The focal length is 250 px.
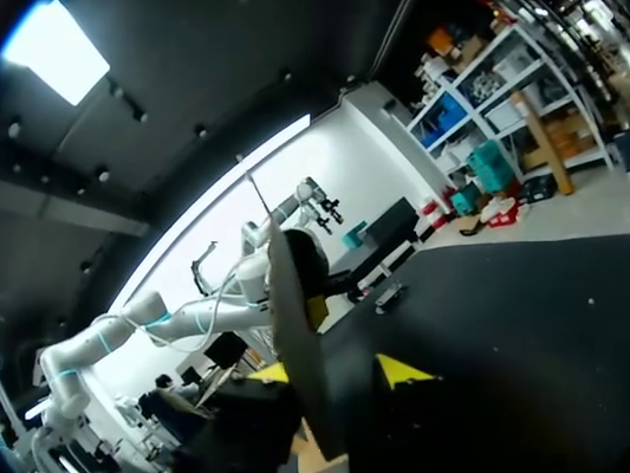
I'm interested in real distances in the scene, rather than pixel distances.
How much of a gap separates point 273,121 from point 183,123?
130.1 cm

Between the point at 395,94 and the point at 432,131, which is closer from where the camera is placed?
the point at 432,131

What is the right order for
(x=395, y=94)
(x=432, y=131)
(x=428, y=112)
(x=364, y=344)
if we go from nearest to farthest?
(x=364, y=344)
(x=428, y=112)
(x=432, y=131)
(x=395, y=94)

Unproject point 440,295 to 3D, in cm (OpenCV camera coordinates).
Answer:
(25.3, 11.5, 44.5)

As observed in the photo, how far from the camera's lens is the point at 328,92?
3365 mm

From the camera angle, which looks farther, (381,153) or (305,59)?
(381,153)

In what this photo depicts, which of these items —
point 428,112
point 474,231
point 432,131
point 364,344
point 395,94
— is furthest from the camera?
point 395,94

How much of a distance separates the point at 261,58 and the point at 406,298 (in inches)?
122.52

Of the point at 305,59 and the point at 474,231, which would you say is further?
the point at 305,59

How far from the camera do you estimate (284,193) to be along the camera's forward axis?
3.379 m

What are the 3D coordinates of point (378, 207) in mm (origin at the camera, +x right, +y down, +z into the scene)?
(899, -420, 3425)

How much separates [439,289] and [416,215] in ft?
3.388

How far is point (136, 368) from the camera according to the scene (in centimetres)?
293.3

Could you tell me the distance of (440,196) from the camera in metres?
3.226

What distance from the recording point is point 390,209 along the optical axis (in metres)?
1.447

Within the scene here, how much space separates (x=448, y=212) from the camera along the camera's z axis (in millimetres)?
3202

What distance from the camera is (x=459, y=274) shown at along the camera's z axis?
1.477 ft

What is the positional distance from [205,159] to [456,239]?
349.8 centimetres

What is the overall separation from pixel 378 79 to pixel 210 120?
2.616 meters

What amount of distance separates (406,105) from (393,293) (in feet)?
12.023

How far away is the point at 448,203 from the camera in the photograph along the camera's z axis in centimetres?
319.9

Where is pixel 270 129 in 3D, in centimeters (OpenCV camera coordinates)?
(-66.5, -154.5, 330.2)

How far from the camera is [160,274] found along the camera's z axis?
3243 mm
